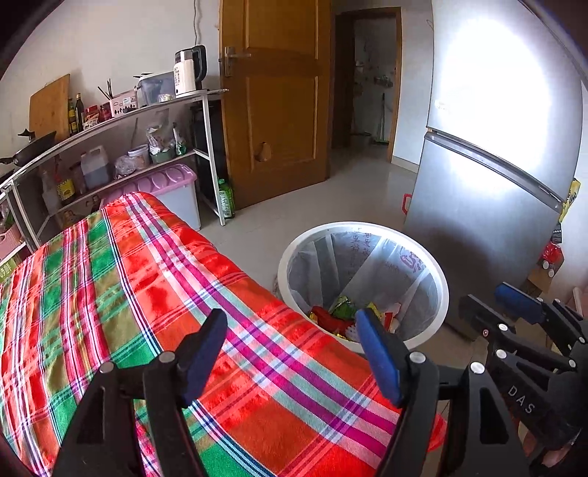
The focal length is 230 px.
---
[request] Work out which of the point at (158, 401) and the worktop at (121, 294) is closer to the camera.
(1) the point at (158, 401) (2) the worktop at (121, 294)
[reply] (1)
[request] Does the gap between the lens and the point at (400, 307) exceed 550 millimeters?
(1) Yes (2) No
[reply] (2)
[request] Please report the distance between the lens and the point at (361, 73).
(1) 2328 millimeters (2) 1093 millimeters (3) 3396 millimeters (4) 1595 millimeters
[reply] (1)
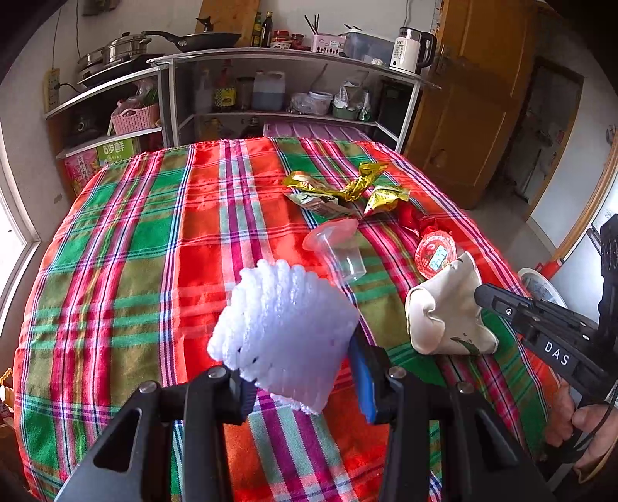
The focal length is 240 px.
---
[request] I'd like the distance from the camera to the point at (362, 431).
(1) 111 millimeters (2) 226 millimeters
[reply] (1)
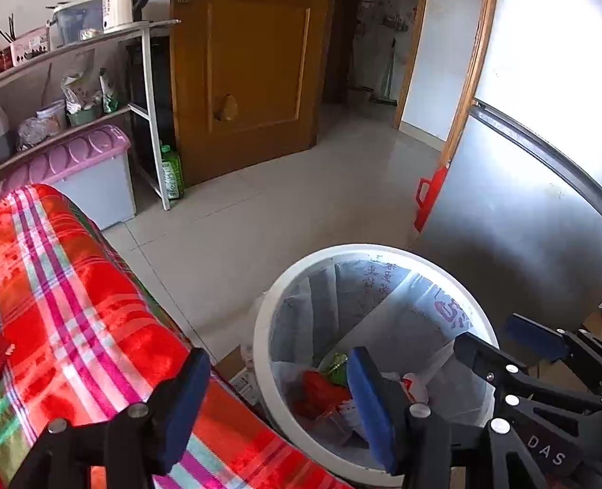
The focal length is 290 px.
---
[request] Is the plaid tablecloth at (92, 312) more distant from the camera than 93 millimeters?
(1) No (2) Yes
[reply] (2)
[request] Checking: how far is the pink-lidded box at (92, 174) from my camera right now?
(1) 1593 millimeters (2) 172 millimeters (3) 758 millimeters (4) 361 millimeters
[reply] (3)
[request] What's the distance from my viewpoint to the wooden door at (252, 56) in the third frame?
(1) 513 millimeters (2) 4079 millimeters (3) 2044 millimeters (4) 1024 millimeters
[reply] (4)
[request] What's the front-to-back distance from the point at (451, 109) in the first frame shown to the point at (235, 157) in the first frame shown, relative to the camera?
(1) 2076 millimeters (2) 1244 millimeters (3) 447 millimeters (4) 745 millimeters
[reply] (4)
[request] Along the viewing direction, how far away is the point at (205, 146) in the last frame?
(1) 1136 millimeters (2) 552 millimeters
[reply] (1)
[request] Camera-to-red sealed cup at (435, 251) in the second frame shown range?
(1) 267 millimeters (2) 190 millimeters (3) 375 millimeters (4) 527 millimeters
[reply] (2)
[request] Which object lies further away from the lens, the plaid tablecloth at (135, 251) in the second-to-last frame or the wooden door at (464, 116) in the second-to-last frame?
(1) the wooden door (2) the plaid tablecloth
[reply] (1)
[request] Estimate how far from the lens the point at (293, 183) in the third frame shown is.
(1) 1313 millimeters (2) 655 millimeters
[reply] (1)
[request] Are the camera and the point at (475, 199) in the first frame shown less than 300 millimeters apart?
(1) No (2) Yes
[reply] (1)
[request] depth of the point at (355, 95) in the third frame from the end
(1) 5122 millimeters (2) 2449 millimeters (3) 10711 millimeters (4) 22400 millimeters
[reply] (2)
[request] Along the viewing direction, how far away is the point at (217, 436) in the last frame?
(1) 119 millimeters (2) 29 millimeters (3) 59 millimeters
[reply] (1)
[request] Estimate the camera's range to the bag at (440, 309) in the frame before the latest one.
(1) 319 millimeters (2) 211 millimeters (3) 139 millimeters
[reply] (3)
